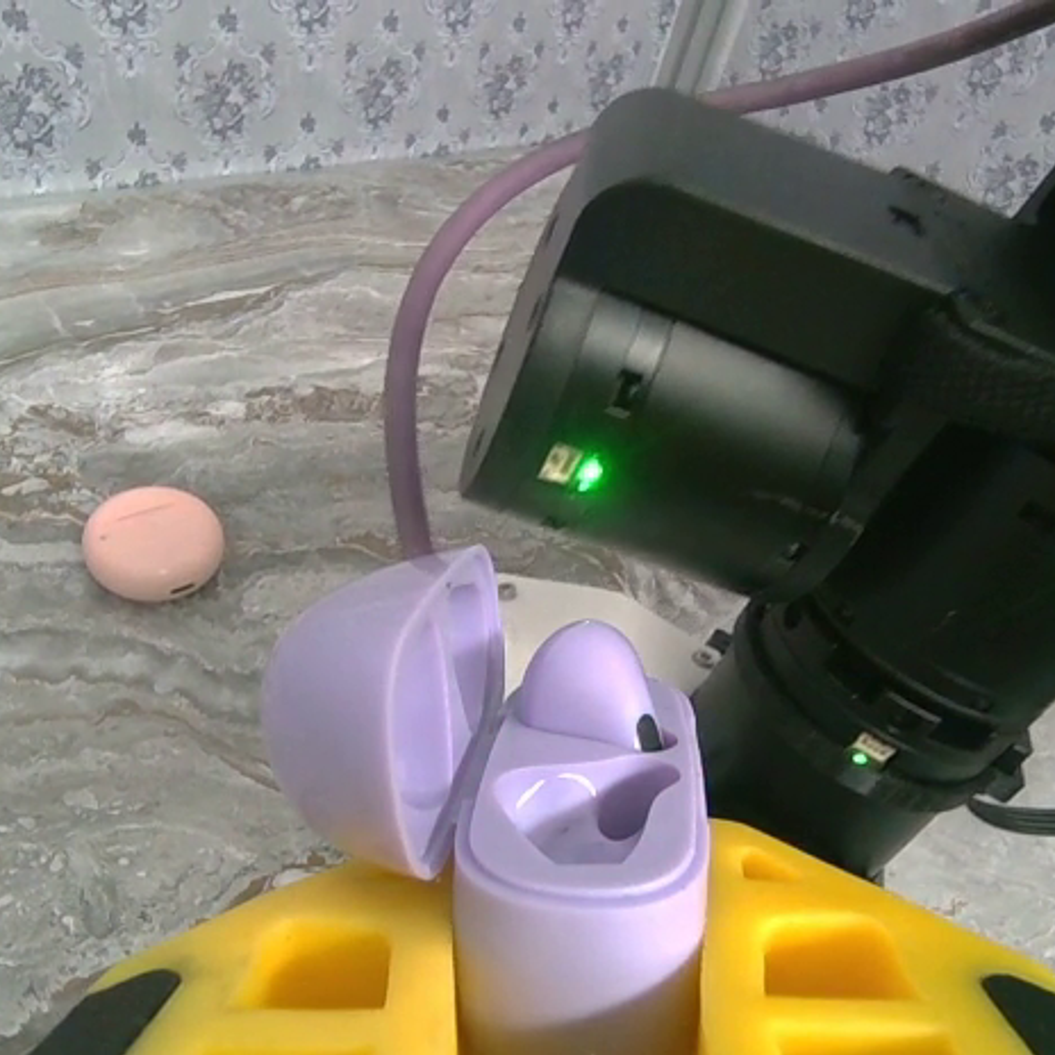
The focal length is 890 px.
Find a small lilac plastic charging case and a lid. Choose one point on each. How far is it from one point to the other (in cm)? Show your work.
Small lilac plastic charging case: at (403, 756), depth: about 7.0 cm
Lid: at (383, 680), depth: about 7.0 cm
Difference in the image plane: about 0.6 cm
Depth difference = 7.0 - 7.0 = 0.0 cm
Straight-line distance = sqrt(difference in the image plane^2 + depth difference^2) = sqrt(0.6^2 + 0.0^2) = 0.6 cm
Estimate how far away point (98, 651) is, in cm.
31.6
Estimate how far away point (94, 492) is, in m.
0.363
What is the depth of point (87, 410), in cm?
39.2
